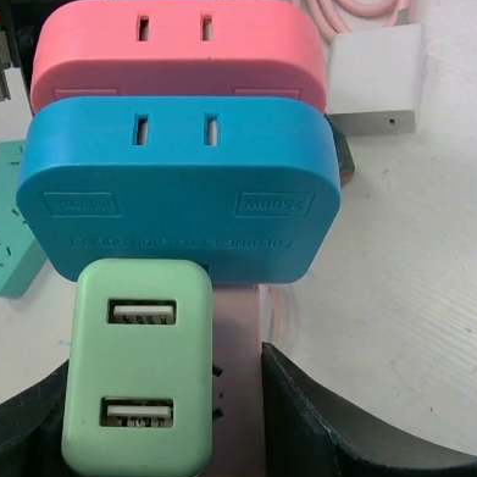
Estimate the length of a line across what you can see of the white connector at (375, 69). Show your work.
Real span ≈ 6.2 cm
Opposite edges: (375, 29), (375, 134)
Span in the image = 134 - 29 = 105 px
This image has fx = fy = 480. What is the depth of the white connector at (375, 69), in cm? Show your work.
Depth = focal length × real span / span in the image = 480 × 6.2 / 105 = 28.3 cm
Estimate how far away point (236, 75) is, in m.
0.093
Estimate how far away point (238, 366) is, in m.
0.122
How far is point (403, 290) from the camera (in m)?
0.282
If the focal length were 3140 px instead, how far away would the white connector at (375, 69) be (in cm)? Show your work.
Depth = focal length × real span / span in the image = 3140 × 6.2 / 105 = 185.4 cm
